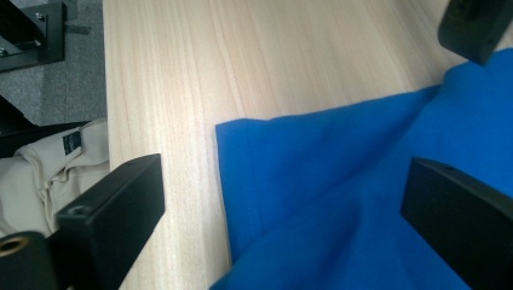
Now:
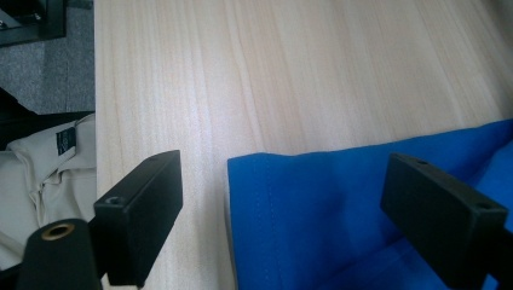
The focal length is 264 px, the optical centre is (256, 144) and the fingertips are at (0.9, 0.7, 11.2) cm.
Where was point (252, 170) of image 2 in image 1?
[235, 132]
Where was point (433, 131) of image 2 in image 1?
[381, 95]
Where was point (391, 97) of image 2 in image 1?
[346, 72]
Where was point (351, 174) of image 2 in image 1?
[315, 131]
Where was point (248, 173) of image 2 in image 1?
[232, 134]
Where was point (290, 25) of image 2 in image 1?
[264, 22]
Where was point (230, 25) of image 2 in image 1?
[215, 24]
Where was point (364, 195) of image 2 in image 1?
[326, 146]
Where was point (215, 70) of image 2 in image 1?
[204, 60]
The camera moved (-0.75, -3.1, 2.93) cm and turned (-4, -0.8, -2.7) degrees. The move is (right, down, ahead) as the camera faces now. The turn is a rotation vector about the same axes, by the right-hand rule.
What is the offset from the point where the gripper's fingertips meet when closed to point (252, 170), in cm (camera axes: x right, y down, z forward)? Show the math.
Match in image 1: (235, 132)
Lens distortion: small
Without the rotation = (235, 132) rotated by (4, 0.8, 2.7) degrees = (240, 113)
Disparity in y = 113 − 170 = -57 px
Pixels from centre = 113 − 144 = -31 px
Depth = (focal length × move down − pixels from centre × move ahead) ÷ disparity = (264 × (-3.1) − (-31) × 2.93) ÷ (-57) = (-818.4 − (-90.83)) ÷ (-57) = -727.57 ÷ (-57) = 12.8 cm
Right of the camera = (x − centre x) × depth ÷ focal length = (252 − 256) × 12.8 ÷ 264 = -0.2 cm
Down from the camera = (y − centre y) × depth ÷ focal length = (170 − 144) × 12.8 ÷ 264 = 1.3 cm
Offset = (right, down, depth) − fingertips = (-0.2, 1.3, 12.8) − (0.9, 0.7, 11.2) = (-1.1, 0.6, 1.6) cm
Is that point where the fingertips would close? maybe
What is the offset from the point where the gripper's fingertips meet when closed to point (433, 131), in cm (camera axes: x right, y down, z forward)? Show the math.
Match in image 1: (381, 95)
Lens distortion: small
Without the rotation = (381, 95) rotated by (4, 0.8, 2.7) degrees = (390, 81)
Disparity in y = 81 − 131 = -50 px
Pixels from centre = 81 − 144 = -63 px
Depth = (focal length × move down − pixels from centre × move ahead) ÷ disparity = (264 × (-3.1) − (-63) × 2.93) ÷ (-50) = (-818.4 − (-184.59)) ÷ (-50) = -633.81 ÷ (-50) = 12.7 cm
Right of the camera = (x − centre x) × depth ÷ focal length = (433 − 256) × 12.7 ÷ 264 = 8.5 cm
Down from the camera = (y − centre y) × depth ÷ focal length = (131 − 144) × 12.7 ÷ 264 = -0.6 cm
Offset = (right, down, depth) − fingertips = (8.5, -0.6, 12.7) − (0.9, 0.7, 11.2) = (7.6, -1.3, 1.5) cm
Is that point where the fingertips would close? no
